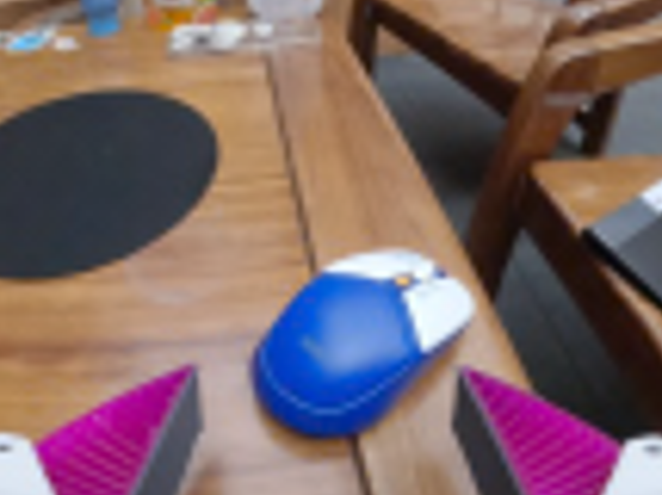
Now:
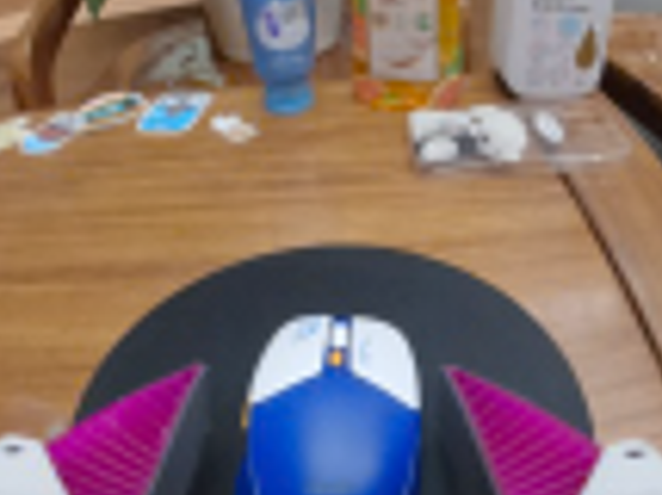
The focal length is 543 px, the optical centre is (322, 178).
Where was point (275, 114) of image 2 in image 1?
[95, 36]
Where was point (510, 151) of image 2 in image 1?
[228, 41]
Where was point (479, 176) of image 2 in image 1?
[206, 57]
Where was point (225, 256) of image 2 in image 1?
[42, 102]
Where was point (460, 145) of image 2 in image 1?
[196, 40]
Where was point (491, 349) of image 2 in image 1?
[171, 129]
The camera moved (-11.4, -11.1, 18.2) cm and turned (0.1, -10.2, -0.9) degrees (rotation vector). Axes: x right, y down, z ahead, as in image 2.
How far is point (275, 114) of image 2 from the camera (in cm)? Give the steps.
In image 1: (95, 36)
Lens distortion: too large to triangulate
Depth ≈ 40.5 cm
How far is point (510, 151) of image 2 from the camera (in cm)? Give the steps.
In image 1: (228, 41)
Lens distortion: too large to triangulate
Depth ≈ 32.5 cm
